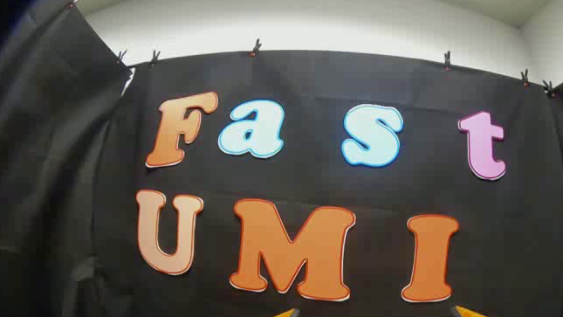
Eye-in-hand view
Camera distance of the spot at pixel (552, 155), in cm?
76.8 cm.
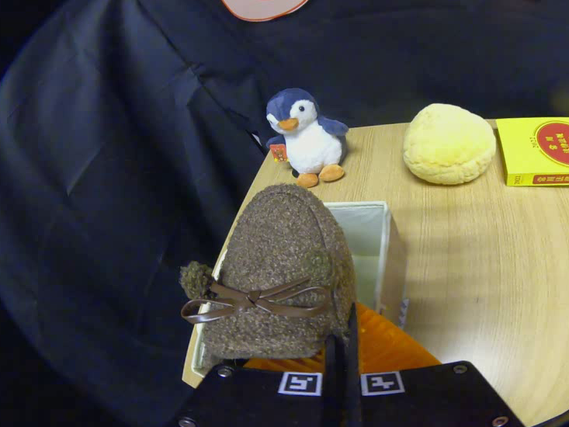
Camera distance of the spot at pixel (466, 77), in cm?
38.9 cm.
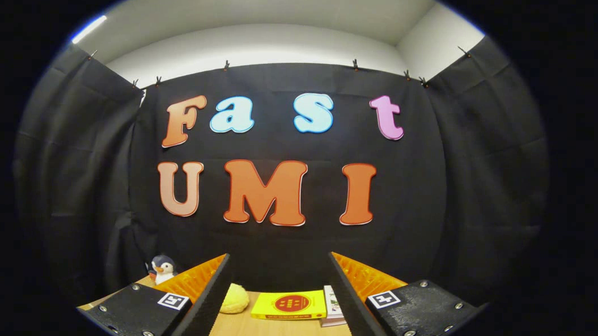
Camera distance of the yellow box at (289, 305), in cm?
49.4 cm.
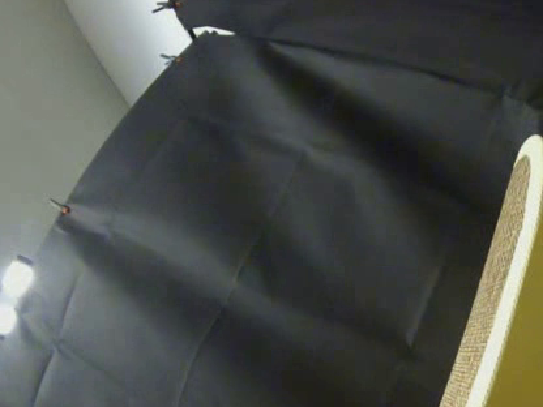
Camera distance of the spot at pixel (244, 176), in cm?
97.3 cm.
